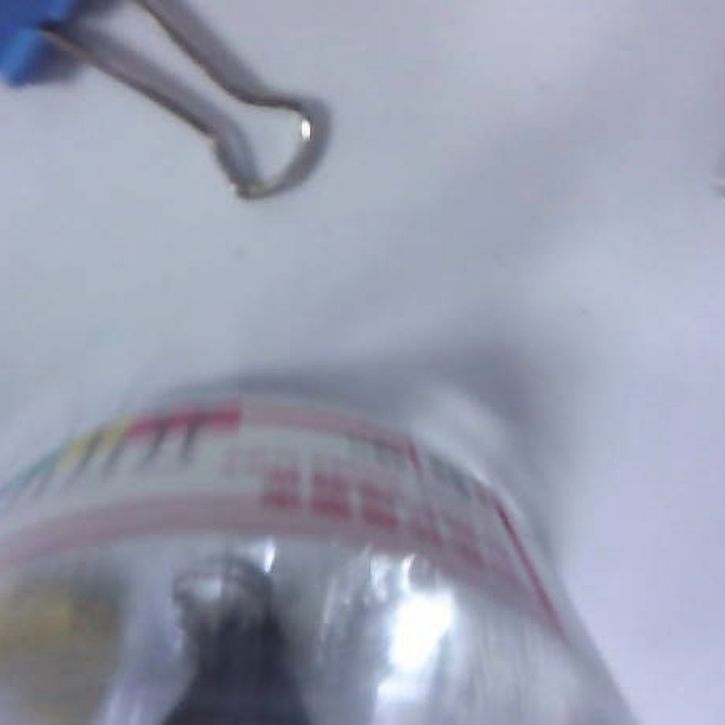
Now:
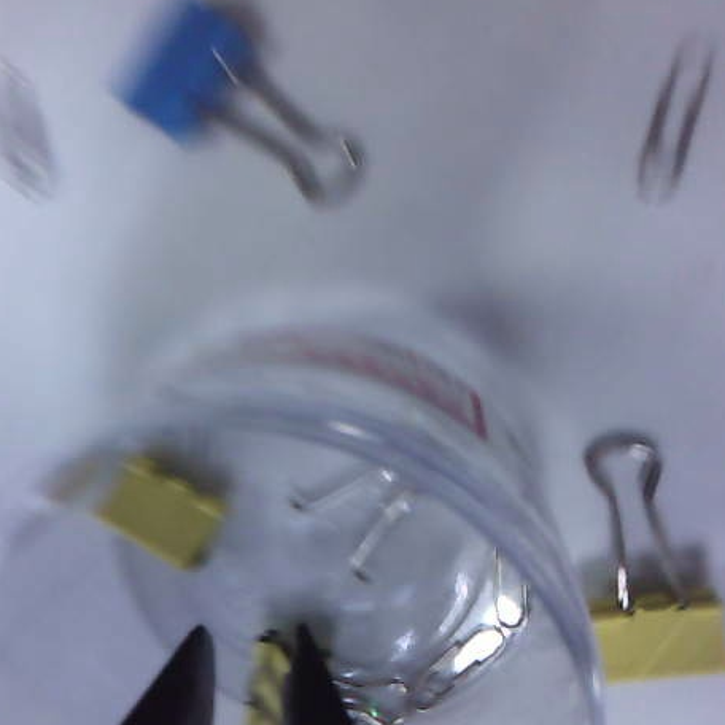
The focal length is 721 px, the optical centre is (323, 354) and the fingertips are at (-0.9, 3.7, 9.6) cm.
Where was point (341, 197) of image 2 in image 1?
[286, 191]
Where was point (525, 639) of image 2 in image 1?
out of view
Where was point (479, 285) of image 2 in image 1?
[491, 327]
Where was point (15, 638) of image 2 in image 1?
out of view
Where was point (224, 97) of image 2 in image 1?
[95, 20]
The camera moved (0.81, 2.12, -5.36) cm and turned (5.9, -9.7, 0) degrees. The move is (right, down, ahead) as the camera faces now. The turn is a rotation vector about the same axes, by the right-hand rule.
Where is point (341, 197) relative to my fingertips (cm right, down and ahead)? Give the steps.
In image 1: (286, 191)
Lens distortion: small
Corrected for the turn = (286, 191) rotated by (-5.9, 9.7, 0) degrees = (408, 267)
Parallax in y = 267 - 197 = 70 px
Pixels from centre = 267 - 354 = -87 px
Depth = (focal length · move down - pixels from centre · move ahead) / parallax = (721 · 2.12 - (-87) · (-5.36)) / 70 = (1528.52 - 466.32) / 70 = 1062.2 / 70 = 15.2 cm
Right of the camera = (x - centre x) · depth / focal length = (341 - 323) · 15.2 / 721 = 0.4 cm
Down from the camera = (y - centre y) · depth / focal length = (197 - 354) · 15.2 / 721 = -3.3 cm
Offset = (right, down, depth) - fingertips = (0.4, -3.3, 15.2) - (-0.9, 3.7, 9.6) = (1.3, -7.0, 5.6) cm
Would closing now pinch that exact spot? no
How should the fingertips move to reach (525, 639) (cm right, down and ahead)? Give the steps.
In image 1: out of view, so can't triangulate
Estimated depth ≈ 16.2 cm
Right of the camera = (x - centre x) · depth / focal length = (525 - 323) · 16.2 / 721 = 4.5 cm
Down from the camera = (y - centre y) · depth / focal length = (639 - 354) · 16.2 / 721 = 6.4 cm
Offset = (right, down, depth) - fingertips = (4.5, 6.4, 16.2) - (-0.9, 3.7, 9.6) = (5.4, 2.7, 6.6) cm
Would closing now pinch that exact spot? no
